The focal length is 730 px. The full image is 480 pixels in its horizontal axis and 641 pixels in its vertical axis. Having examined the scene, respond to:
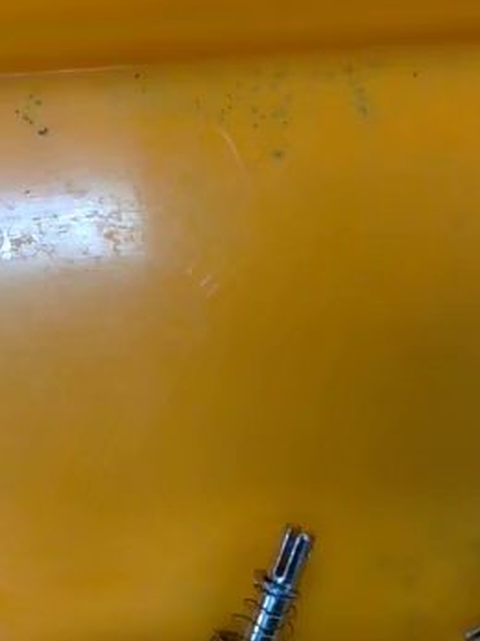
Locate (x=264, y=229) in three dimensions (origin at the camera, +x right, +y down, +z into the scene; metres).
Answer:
(0.004, -0.015, 0.122)

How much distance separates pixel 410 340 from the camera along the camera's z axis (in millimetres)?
123

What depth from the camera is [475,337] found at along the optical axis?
124 millimetres

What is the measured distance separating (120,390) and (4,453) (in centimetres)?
2.3

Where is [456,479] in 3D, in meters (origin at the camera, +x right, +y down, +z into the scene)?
(0.037, 0.027, 0.124)

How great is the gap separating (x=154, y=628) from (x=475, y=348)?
7.3cm

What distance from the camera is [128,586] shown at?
12.1 centimetres

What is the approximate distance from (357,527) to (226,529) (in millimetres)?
22

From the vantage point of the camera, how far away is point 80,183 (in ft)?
0.396

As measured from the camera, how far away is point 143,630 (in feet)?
0.398

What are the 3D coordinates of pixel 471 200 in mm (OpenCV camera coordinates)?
(38, -19, 123)

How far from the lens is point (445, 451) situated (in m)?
0.123

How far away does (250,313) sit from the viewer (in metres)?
0.122

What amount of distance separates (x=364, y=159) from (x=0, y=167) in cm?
6.0

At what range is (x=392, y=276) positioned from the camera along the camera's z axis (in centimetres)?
12.3

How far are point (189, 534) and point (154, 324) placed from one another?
0.120ft

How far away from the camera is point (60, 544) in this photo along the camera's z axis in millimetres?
121
